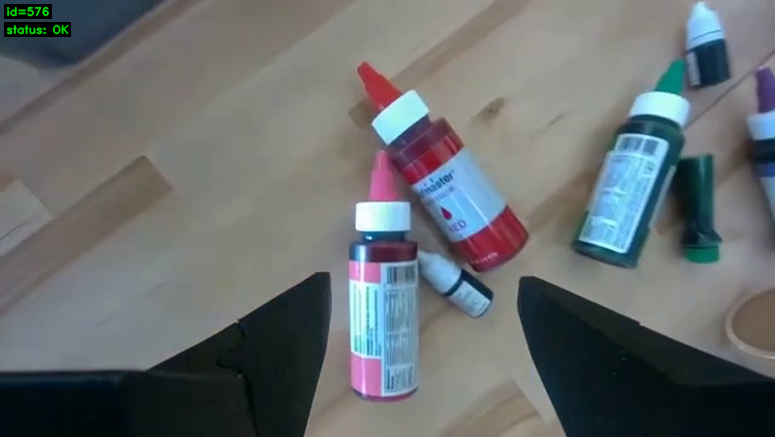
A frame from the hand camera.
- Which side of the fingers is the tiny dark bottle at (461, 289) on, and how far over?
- Right 26 millimeters.
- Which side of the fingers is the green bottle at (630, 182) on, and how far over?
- Right 115 millimeters.
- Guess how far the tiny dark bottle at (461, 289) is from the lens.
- 204 millimeters.
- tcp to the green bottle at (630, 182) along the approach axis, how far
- 103 millimeters.
